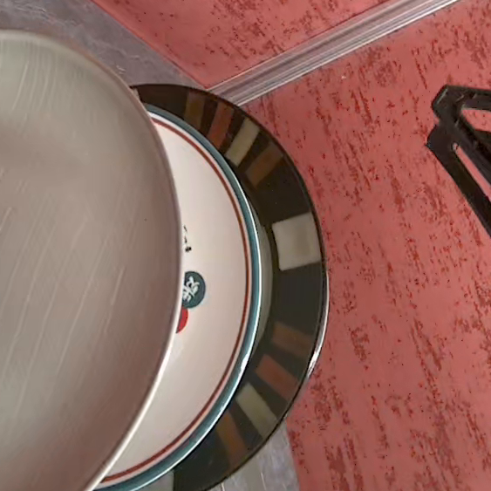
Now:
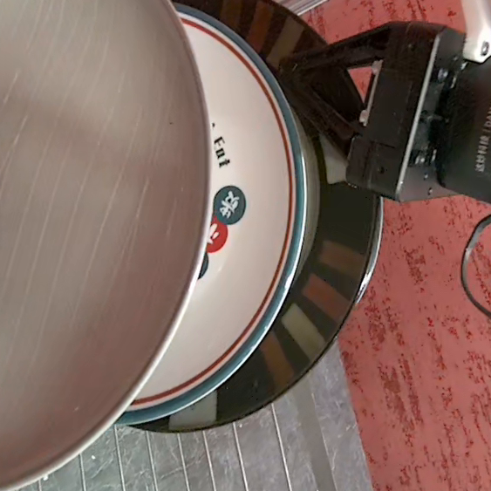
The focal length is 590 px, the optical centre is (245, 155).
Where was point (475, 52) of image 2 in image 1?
moved
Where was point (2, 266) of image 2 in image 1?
out of view
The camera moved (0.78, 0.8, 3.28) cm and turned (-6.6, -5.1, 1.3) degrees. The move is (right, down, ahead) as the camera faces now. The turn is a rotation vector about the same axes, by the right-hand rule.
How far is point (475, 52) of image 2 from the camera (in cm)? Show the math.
Match in image 1: it moved, so can't triangulate
Depth ~ 24.1 cm
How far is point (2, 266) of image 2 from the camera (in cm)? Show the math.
Match in image 1: out of view, so can't triangulate
Depth ~ 21.8 cm
